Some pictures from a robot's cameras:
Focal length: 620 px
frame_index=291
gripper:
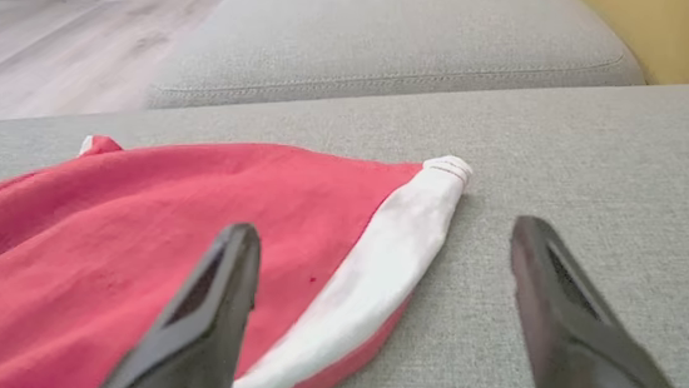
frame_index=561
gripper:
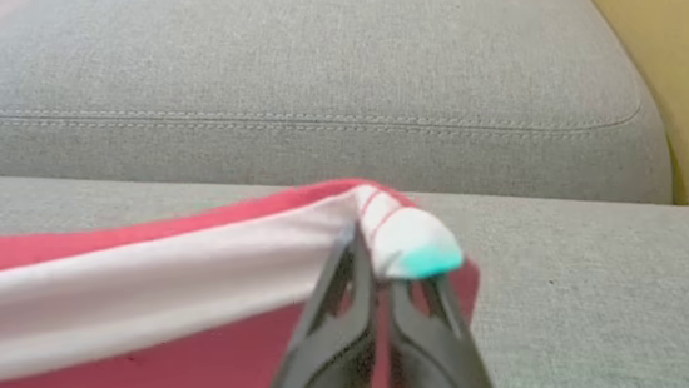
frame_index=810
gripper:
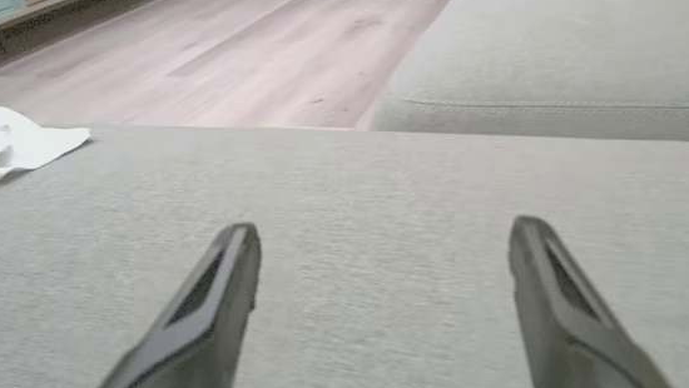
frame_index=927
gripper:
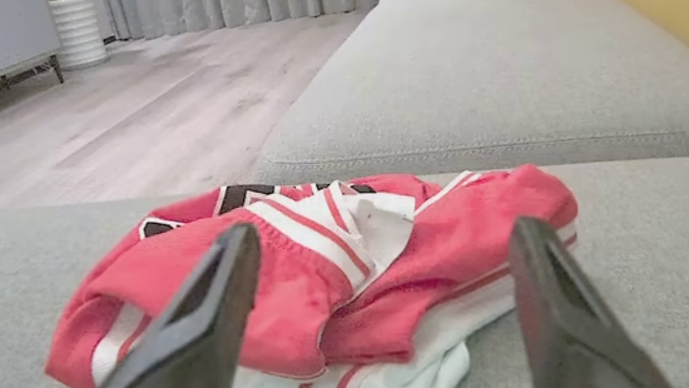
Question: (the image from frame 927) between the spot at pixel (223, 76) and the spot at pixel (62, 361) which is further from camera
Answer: spot at pixel (223, 76)

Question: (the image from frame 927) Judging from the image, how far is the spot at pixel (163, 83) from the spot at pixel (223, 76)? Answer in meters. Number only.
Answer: 0.293

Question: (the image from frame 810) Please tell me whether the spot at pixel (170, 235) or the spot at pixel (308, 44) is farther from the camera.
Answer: spot at pixel (308, 44)

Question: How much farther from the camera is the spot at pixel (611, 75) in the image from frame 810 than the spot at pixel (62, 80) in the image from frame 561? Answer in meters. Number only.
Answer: 0.093

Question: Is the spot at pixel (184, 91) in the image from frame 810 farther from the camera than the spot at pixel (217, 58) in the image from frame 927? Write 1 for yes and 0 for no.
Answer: 0

